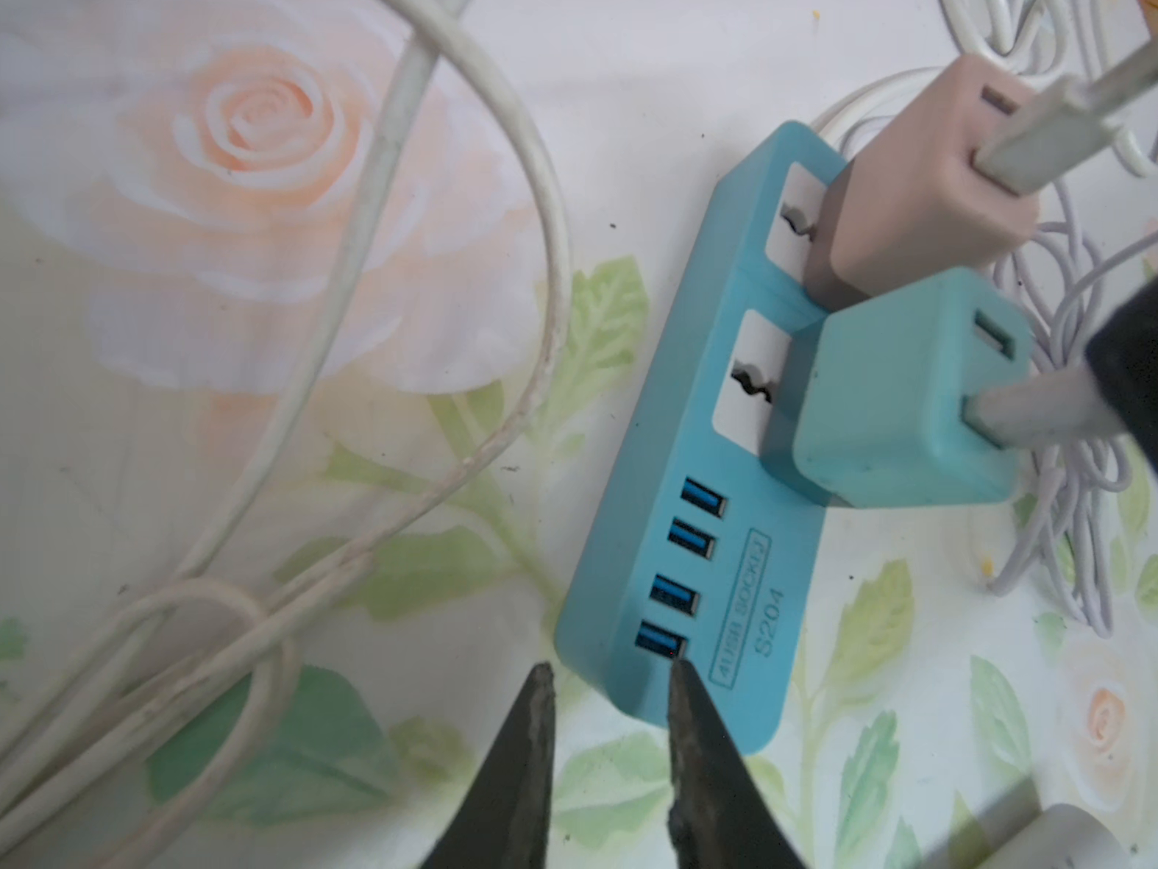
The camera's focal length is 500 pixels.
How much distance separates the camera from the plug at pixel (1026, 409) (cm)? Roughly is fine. I'd say 8 centimeters.
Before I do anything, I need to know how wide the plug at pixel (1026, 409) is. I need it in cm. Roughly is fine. Something like 1 centimeter.
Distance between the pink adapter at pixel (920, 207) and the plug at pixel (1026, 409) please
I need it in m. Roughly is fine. Around 0.04 meters.
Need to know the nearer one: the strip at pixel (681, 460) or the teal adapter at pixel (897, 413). The teal adapter sits closer.
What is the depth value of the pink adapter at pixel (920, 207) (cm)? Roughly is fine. Estimated at 10 centimeters.
